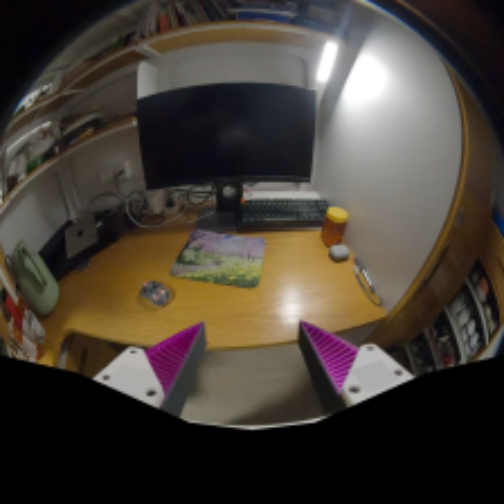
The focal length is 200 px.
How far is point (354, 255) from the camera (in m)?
0.613
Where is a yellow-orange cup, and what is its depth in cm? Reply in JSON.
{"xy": [336, 223], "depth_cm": 60.1}
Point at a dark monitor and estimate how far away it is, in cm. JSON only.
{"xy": [226, 131], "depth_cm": 49.7}
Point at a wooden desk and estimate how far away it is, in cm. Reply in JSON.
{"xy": [271, 309], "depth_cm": 47.0}
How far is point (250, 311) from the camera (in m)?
0.464
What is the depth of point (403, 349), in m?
0.873
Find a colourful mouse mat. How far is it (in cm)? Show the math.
Location: (221, 259)
Edges: (180, 253), (263, 263)
Size in pixels = √((263 - 180)² + (263 - 253)²) = 84 px
Real size ≈ 26.7 cm
Depth = focal length · real size / size in pixels = 200 · 26.7 / 84 = 63.6 cm
